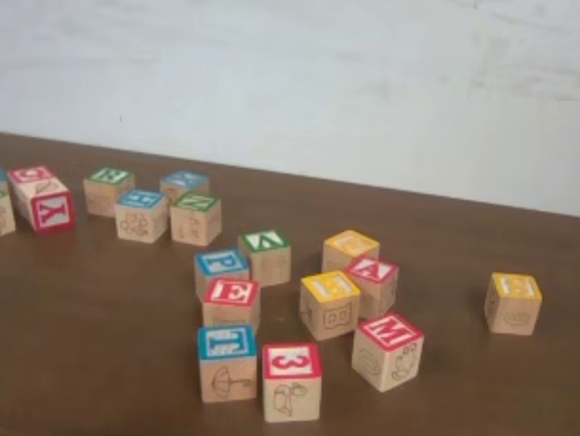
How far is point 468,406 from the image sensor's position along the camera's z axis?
1.137 feet

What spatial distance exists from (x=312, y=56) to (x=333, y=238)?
21.4 cm

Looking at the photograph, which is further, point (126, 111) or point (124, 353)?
point (126, 111)

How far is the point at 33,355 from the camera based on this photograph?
0.383 m

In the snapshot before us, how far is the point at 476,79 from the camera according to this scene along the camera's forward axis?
1.816 ft

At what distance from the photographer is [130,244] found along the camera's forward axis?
50.4cm

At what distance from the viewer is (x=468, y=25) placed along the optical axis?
0.536 metres

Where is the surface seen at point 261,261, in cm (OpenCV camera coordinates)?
(-1.8, 3.1, 43.8)

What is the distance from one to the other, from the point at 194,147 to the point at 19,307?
28.3 centimetres

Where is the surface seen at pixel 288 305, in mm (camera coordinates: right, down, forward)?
(0, 62, 434)

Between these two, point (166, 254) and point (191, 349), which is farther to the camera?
point (166, 254)

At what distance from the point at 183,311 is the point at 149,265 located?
0.066 metres

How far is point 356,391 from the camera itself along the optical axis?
0.358 m

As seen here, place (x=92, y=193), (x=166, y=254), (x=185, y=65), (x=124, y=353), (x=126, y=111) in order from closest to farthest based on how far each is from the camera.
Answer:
(x=124, y=353)
(x=166, y=254)
(x=92, y=193)
(x=185, y=65)
(x=126, y=111)

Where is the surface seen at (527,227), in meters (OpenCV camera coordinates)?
(0.226, 0.009, 0.562)

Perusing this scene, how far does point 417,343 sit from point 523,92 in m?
0.303

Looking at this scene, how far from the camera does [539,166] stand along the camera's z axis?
57.2 centimetres

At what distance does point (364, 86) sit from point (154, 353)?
1.067ft

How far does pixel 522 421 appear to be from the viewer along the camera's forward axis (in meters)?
0.335

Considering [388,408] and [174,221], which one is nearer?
[388,408]

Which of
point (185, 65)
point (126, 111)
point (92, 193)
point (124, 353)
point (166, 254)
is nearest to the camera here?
point (124, 353)

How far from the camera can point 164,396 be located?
0.352 m

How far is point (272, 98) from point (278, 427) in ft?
1.199
